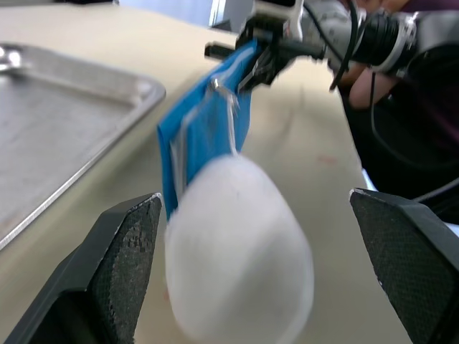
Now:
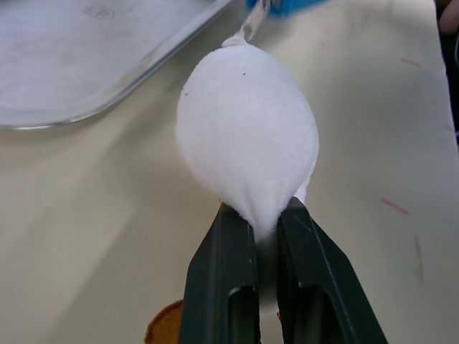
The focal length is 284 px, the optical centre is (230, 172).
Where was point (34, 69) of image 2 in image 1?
out of view
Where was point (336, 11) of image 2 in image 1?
[251, 111]
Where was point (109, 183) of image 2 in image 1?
out of view
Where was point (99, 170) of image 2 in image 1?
out of view
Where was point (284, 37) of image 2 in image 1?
hidden
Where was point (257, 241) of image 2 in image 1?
out of view
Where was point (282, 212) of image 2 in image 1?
out of view
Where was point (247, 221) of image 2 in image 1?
out of view
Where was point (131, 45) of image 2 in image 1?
[7, 188]
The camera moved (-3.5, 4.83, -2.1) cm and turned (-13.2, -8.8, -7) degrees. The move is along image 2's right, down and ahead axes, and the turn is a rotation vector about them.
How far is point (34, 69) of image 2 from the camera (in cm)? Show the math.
Match in image 1: out of view, so can't triangulate
Depth ≈ 17.7 cm
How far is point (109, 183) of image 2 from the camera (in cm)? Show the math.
Match in image 1: out of view, so can't triangulate
Depth ≈ 13.4 cm
